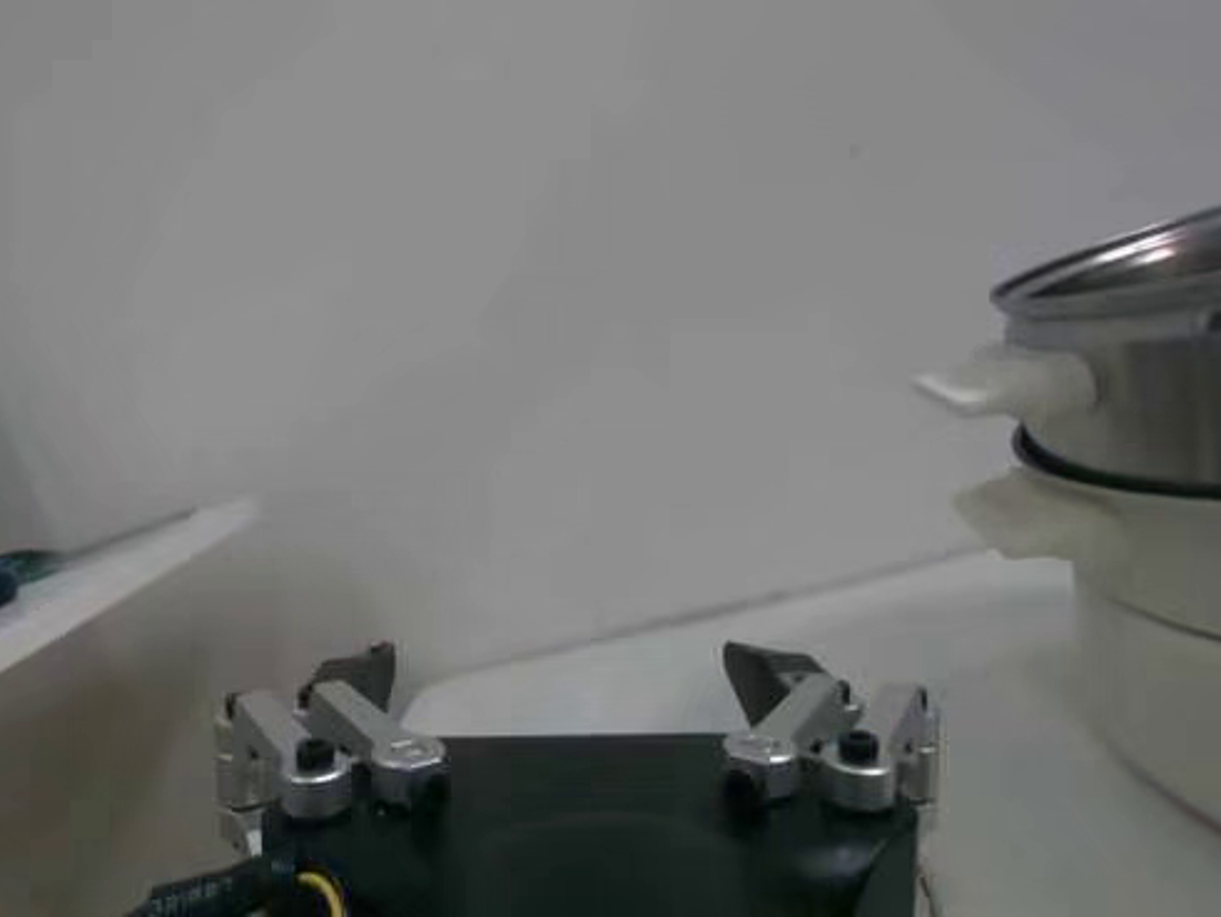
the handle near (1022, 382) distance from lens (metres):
0.307
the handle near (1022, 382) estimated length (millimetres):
65
